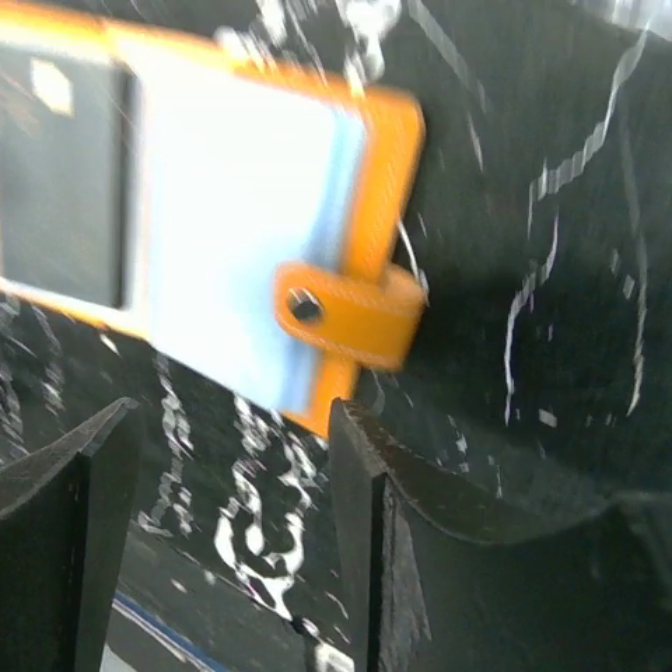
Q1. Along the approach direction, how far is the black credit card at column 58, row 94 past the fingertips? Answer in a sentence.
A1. The approach depth from the fingertips to the black credit card at column 58, row 94 is about 95 mm.

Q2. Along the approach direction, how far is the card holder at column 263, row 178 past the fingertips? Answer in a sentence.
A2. The approach depth from the fingertips to the card holder at column 263, row 178 is about 57 mm.

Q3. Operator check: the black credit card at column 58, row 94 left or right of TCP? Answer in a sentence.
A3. To grasp the black credit card at column 58, row 94, the jaws have to slide left.

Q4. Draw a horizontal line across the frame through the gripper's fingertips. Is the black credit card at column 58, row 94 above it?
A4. Yes.

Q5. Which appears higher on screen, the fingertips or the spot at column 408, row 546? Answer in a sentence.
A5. The fingertips are higher in the photo.

